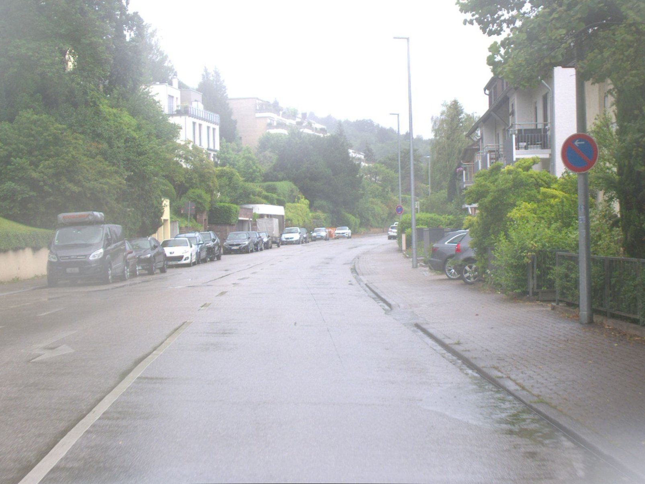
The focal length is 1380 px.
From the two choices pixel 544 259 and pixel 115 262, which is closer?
pixel 544 259

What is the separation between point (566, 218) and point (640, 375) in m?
14.4

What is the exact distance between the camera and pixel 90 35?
198 ft

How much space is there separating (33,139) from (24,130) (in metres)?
1.04

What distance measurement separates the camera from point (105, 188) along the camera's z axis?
180ft

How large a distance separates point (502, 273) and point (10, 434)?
21.6 metres

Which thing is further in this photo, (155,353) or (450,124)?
(450,124)

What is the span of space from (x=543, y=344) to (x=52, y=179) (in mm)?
39002

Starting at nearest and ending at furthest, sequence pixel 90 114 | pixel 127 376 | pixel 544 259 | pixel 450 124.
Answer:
pixel 127 376 < pixel 450 124 < pixel 544 259 < pixel 90 114

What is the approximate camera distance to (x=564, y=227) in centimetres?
2732

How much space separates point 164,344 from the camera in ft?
60.1

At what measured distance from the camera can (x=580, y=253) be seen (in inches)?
933

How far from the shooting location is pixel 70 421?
11102 millimetres

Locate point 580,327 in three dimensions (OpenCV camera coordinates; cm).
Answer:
(380, 125, 2044)

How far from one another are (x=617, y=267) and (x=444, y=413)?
9.02 meters

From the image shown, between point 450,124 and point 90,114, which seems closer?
point 450,124

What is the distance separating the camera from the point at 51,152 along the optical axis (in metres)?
55.0

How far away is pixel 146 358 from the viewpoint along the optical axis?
54.3 ft

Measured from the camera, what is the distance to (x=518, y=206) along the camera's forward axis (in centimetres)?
3189

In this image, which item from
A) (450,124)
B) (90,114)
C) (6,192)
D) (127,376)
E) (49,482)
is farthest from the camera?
(90,114)

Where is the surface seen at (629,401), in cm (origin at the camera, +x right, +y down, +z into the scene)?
(266, 137, 1201)

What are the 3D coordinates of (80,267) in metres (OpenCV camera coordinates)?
(-7.55, 0.78, 42.88)

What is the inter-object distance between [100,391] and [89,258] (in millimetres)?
30369
